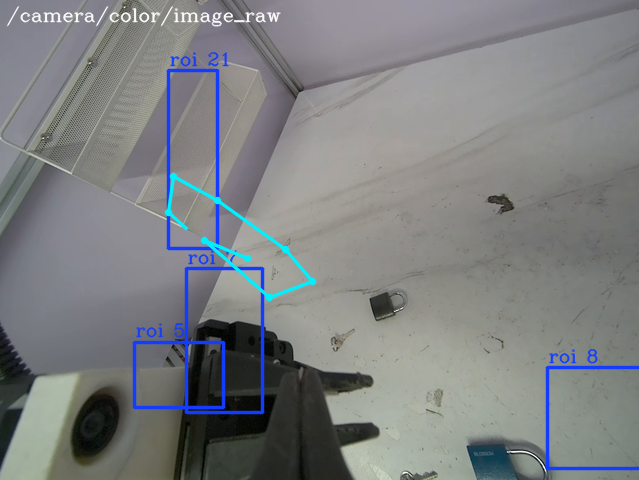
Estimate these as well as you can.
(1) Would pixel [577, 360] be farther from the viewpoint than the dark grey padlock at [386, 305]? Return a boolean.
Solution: False
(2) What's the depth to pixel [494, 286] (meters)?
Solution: 0.350 m.
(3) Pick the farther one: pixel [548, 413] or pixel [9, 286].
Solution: Pixel [9, 286].
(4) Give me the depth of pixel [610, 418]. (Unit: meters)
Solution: 0.269 m.
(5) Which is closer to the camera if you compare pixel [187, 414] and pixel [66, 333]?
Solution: Pixel [187, 414].
